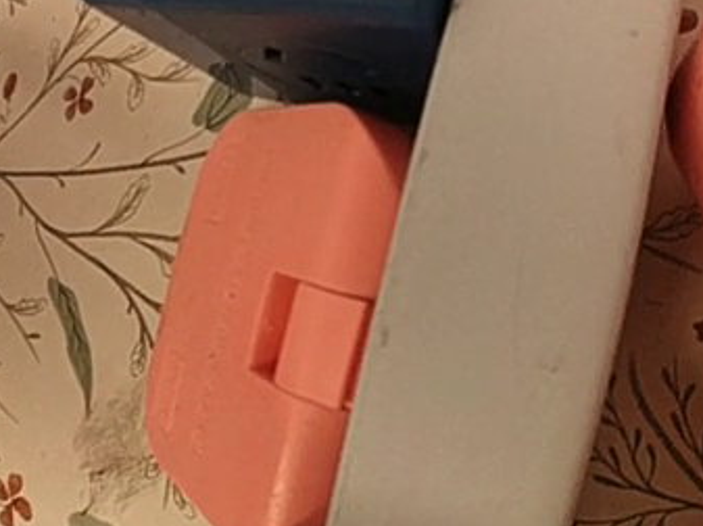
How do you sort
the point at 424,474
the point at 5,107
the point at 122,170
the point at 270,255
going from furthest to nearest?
the point at 5,107, the point at 122,170, the point at 270,255, the point at 424,474

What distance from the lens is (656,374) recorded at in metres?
0.11

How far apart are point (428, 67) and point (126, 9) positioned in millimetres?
45

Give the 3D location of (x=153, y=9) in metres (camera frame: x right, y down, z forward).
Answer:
(-0.029, -0.035, 0.094)

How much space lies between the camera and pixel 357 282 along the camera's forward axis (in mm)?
90

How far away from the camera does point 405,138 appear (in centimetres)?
9.4

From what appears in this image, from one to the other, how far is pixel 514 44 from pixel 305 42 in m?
0.03

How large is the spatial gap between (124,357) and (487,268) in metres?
0.10

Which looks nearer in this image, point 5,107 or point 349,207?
point 349,207

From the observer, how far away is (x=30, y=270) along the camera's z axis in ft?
0.56

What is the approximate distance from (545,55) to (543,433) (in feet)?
0.14

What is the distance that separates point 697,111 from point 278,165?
0.188ft

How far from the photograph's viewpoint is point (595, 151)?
0.247 feet

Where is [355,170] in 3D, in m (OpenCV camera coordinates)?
(0.000, -0.012, 0.091)

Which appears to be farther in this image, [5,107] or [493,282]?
[5,107]

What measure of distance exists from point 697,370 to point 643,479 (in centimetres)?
2.0

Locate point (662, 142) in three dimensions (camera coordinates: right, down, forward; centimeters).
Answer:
(5.5, -2.1, 11.7)

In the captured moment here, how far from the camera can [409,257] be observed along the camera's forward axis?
0.258ft

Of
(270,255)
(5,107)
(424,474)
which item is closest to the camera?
(424,474)

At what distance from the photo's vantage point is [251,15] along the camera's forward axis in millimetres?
89

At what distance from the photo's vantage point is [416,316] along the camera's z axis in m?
0.08

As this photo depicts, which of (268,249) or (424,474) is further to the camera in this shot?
(268,249)

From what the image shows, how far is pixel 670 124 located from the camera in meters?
0.09
